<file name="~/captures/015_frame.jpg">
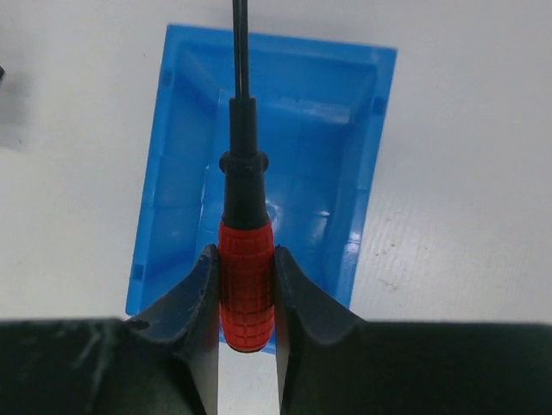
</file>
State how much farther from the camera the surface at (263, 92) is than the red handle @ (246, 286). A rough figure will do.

21cm

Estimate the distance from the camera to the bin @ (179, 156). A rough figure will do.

29cm

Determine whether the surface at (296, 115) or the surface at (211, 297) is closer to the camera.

The surface at (211, 297)

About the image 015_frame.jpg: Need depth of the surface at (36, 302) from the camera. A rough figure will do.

39cm

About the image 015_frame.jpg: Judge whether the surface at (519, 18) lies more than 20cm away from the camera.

Yes

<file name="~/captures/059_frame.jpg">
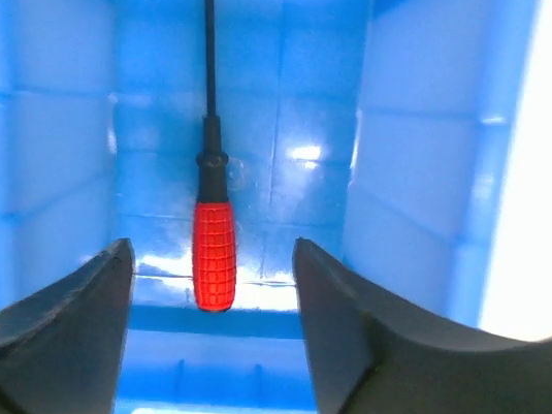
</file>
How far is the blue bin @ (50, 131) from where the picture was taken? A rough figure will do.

15cm

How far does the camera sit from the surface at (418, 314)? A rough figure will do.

9cm

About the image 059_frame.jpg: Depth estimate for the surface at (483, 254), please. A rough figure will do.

14cm

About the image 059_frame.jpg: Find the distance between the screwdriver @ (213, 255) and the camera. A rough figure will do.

23cm

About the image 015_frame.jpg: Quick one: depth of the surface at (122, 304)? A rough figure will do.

38cm

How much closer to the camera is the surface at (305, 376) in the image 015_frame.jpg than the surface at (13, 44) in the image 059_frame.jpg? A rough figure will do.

5cm

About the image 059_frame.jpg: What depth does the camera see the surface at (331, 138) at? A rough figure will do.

24cm

